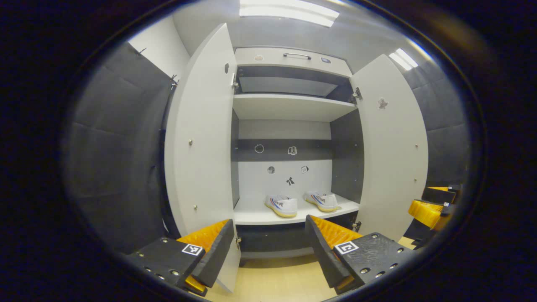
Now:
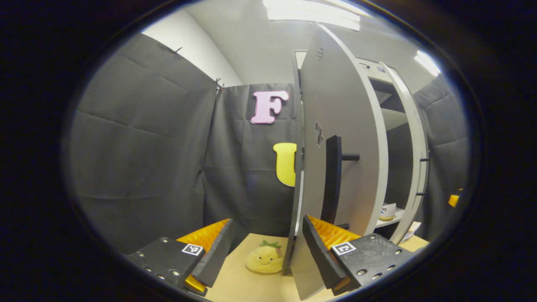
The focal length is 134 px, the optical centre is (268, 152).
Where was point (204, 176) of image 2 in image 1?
[158, 171]
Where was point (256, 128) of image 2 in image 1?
hidden
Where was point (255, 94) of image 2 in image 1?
hidden
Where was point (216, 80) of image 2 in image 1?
[172, 77]
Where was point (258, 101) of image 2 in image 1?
hidden
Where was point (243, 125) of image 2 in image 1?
hidden
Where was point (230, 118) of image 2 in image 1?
hidden
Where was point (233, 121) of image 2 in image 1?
hidden
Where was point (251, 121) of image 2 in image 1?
hidden
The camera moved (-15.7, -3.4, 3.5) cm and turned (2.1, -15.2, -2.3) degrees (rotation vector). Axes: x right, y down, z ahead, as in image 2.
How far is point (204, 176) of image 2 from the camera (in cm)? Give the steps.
Same point in image 1: (158, 171)
Lens distortion: too large to triangulate
Depth ≈ 101.6 cm
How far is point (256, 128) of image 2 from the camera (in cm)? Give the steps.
Same point in image 1: hidden, so can't triangulate
Depth ≈ 105.6 cm
